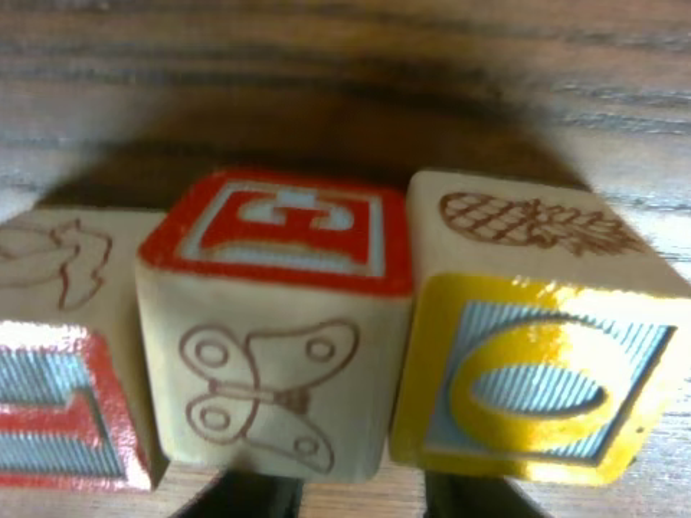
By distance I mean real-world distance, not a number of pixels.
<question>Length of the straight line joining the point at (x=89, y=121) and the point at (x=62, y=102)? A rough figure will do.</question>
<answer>4 mm.</answer>
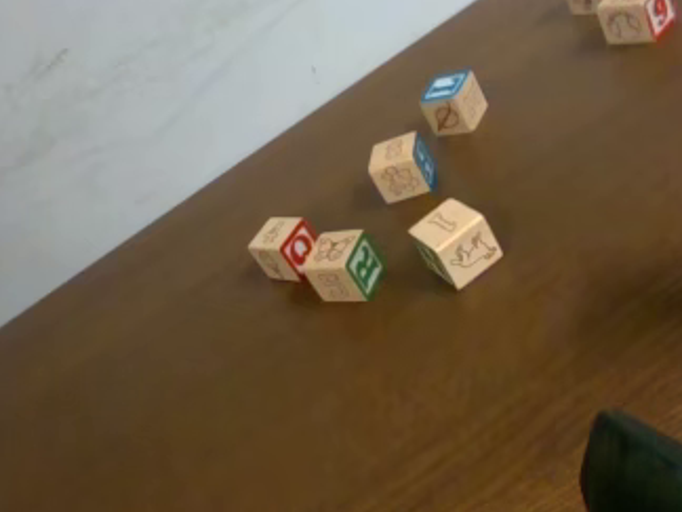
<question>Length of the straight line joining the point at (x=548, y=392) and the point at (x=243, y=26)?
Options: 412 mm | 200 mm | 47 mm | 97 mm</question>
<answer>412 mm</answer>
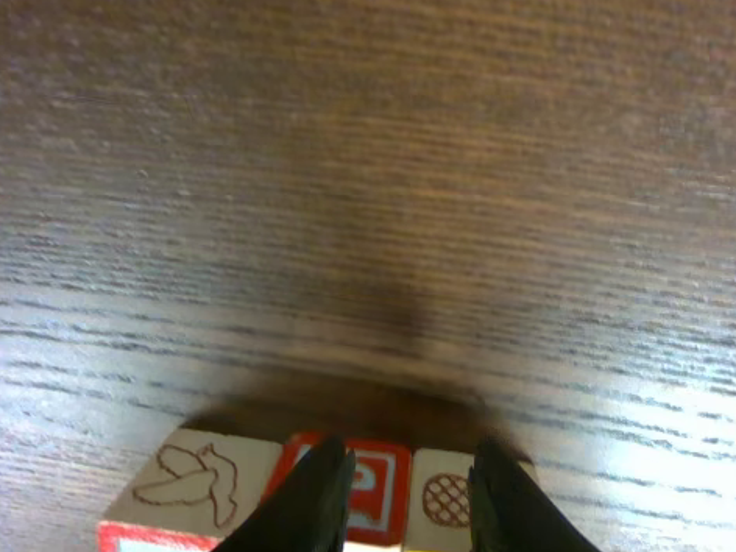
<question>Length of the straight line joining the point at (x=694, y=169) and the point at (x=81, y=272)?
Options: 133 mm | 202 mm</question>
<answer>133 mm</answer>
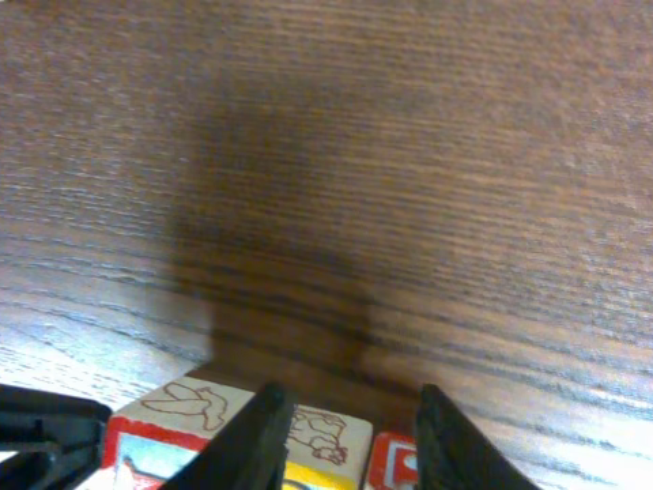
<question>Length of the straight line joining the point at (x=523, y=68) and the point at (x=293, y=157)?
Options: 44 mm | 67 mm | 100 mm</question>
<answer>67 mm</answer>
